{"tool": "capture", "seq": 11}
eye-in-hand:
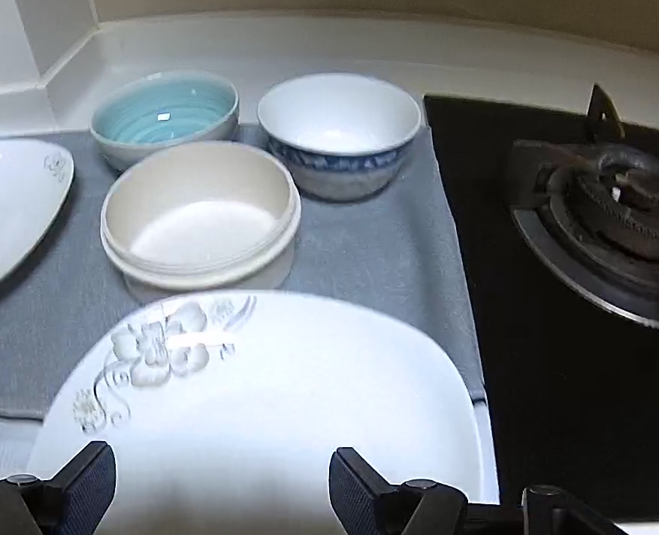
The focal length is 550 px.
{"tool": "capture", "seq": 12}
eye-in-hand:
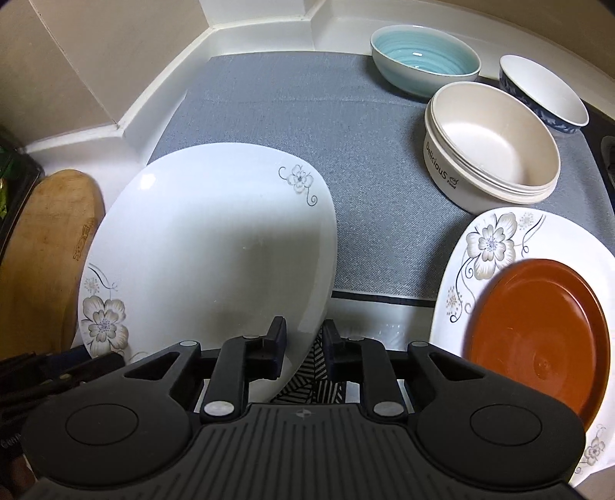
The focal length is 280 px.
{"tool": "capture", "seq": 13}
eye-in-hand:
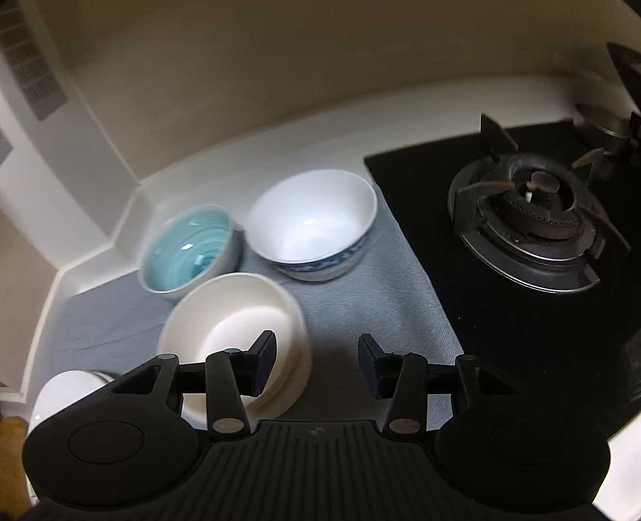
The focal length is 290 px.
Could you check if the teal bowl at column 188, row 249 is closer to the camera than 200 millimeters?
no
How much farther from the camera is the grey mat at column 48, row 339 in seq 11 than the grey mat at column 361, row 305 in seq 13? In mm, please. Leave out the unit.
71
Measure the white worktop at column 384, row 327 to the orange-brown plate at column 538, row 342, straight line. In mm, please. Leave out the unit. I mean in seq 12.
124
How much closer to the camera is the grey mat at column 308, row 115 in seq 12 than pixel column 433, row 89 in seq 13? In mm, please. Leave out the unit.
124
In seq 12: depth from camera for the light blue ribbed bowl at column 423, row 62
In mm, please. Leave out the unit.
260
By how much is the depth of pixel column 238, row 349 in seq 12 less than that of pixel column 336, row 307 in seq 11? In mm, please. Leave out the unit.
222
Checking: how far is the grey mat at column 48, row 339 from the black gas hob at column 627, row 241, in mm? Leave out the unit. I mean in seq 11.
399
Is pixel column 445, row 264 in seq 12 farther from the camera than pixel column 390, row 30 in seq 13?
no
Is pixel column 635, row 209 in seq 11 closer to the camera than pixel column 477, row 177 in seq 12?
no
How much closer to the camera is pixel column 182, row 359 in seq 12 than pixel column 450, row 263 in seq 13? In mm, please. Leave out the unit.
177
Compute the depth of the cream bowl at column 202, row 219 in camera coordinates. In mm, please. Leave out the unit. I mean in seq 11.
399
